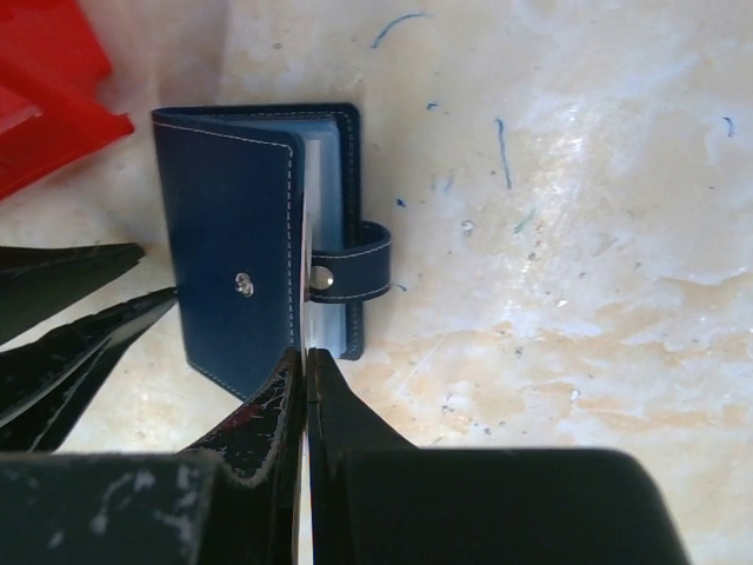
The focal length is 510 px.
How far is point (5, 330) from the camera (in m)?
0.194
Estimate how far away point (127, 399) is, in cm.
26.3
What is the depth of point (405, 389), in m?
0.223
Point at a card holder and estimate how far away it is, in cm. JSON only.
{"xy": [247, 273], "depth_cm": 17.4}
